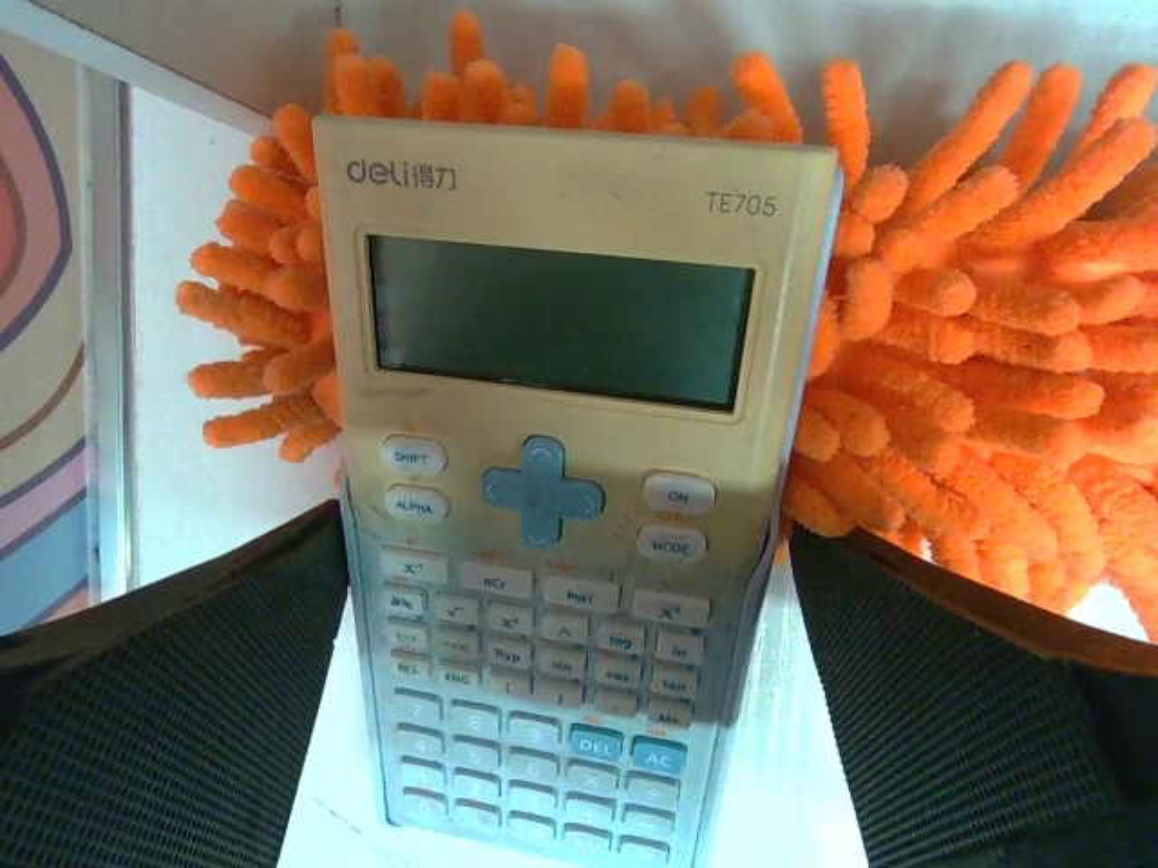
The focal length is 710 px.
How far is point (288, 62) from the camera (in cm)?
14.4
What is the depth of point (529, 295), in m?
0.103
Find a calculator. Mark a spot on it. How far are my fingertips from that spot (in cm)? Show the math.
Where the fingertips would meet: pixel (570, 518), depth ~ 14.9 cm
Calculator: pixel (576, 311), depth ~ 10.3 cm
Forward = object depth - fingertip depth = 10.3 - 14.9 = -4.6 cm
Right of the fingertips ~ 0.1 cm
Down from the fingertips ~ -3.5 cm
Straight-line distance = sqrt(forward**2 + right**2 + down**2) = sqrt((-4.6)**2 + 0.1**2 + (-3.5)**2) = 5.8 cm
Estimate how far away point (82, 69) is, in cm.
22.5
